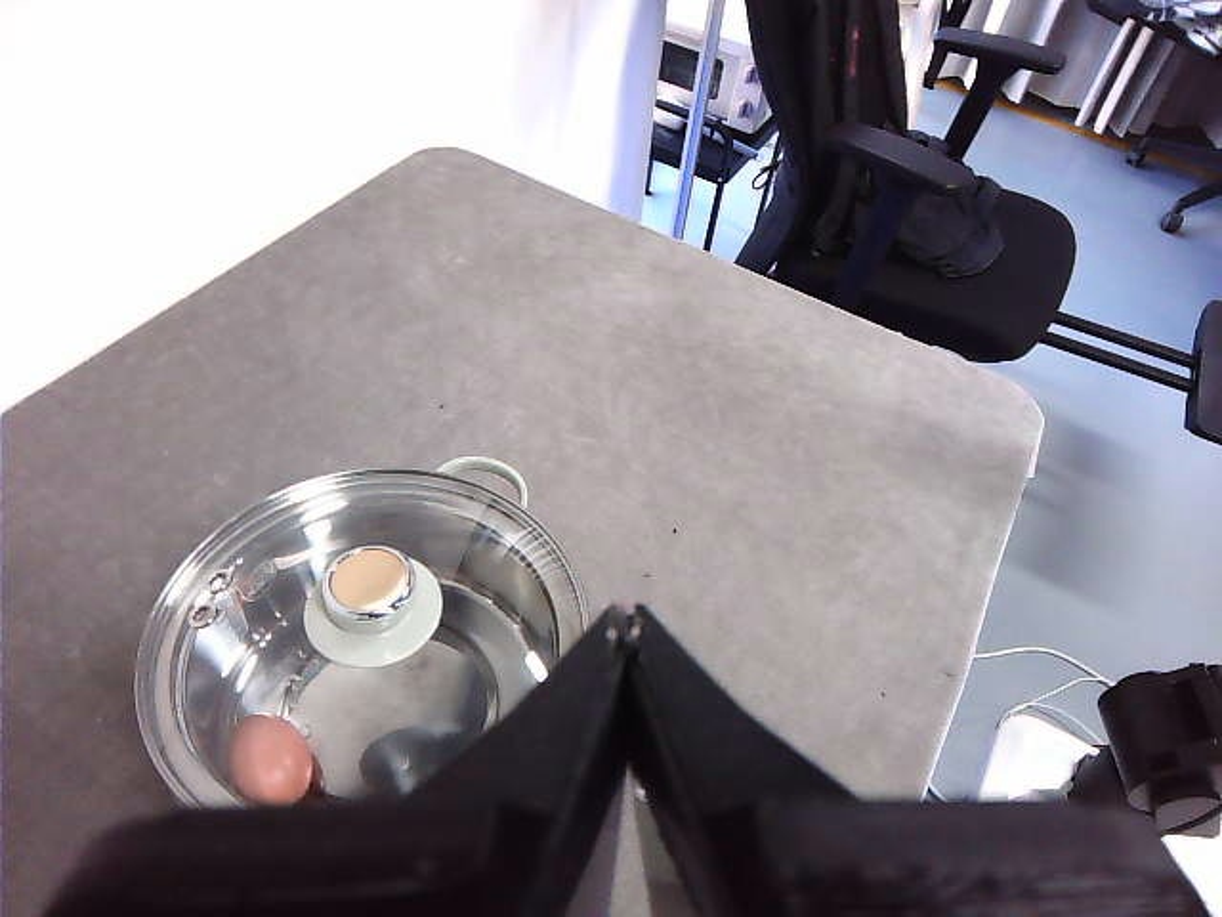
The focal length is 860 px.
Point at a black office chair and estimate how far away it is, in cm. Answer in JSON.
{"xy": [1033, 256], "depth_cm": 163.6}
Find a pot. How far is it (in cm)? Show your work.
Location: (363, 639)
Opposite edges: (138, 660), (583, 608)
Size in the image = sqrt((583 - 138)**2 + (660 - 608)**2) = 448 px
Actual size ~ 24.2 cm
Distance = focal length * actual size / size in the image = 860 * 24.2 / 448 = 46.5 cm
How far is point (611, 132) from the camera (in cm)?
154.1
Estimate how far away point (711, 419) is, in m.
0.815
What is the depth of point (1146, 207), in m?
2.729
